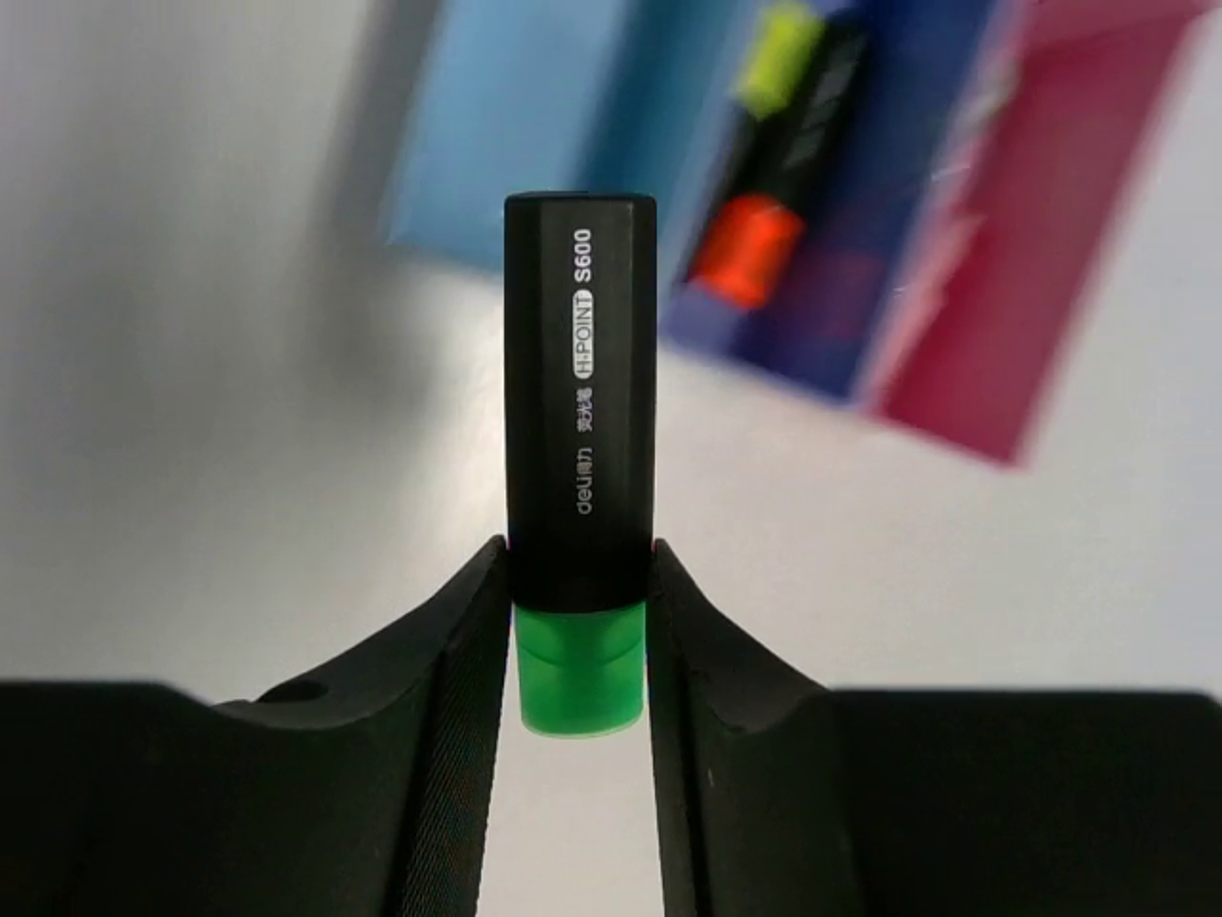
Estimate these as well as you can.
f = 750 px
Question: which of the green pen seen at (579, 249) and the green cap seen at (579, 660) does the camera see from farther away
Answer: The green cap.

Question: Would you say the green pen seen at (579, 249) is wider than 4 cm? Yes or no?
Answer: No.

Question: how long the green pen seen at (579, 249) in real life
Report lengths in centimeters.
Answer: 9.6 cm.

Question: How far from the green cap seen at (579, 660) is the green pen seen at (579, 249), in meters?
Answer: 0.071 m.

